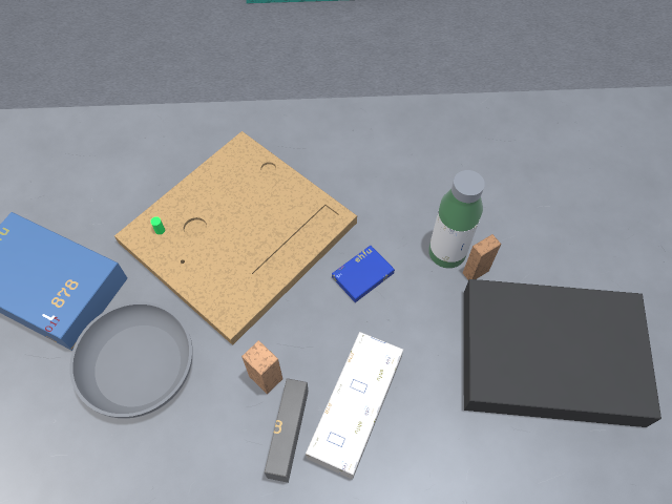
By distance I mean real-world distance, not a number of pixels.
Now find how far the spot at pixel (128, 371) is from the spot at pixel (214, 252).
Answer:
156 mm
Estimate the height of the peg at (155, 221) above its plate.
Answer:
21 mm
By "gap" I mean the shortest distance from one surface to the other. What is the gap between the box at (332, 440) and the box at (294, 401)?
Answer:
12 mm
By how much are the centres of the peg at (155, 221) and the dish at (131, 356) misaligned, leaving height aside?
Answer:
156 mm
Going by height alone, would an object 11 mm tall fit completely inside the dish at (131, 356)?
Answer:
yes
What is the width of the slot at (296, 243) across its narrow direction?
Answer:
22 mm
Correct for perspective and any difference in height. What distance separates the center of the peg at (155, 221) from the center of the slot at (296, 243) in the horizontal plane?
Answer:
158 mm
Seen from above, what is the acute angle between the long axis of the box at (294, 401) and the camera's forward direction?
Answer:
11 deg
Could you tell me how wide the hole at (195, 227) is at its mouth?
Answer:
27 mm
